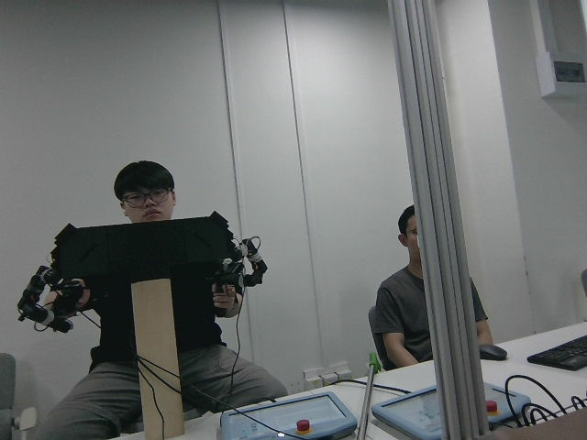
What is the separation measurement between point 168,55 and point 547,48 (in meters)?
2.142

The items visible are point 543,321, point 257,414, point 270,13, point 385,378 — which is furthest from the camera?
point 270,13

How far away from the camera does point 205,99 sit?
245.7cm

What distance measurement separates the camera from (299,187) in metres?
2.557

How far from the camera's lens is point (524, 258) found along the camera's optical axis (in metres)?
2.248

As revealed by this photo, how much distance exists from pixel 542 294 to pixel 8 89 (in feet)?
9.777

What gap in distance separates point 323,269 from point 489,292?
96.4cm

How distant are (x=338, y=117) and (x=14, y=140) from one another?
1.793 metres

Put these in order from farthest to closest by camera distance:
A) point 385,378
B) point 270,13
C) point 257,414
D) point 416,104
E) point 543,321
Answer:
point 270,13
point 543,321
point 385,378
point 257,414
point 416,104

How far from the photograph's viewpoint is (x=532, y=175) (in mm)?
2315

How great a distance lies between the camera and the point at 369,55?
9.112 ft

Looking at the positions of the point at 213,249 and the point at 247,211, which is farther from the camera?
the point at 247,211

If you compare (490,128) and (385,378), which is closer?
(385,378)

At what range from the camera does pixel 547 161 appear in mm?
2361

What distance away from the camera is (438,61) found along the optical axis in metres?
0.639

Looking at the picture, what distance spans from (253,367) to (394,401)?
528 mm

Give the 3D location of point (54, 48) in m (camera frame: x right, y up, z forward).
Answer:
(-1.268, 0.923, 2.249)

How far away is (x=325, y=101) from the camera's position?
104.35 inches

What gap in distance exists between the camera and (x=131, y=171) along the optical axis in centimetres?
153.0

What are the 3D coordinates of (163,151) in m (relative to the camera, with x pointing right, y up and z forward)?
(-0.720, 0.390, 2.363)

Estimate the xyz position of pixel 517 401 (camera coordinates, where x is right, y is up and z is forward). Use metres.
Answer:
(0.494, -0.397, 0.934)

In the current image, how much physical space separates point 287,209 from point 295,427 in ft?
5.472

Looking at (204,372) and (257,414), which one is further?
(204,372)
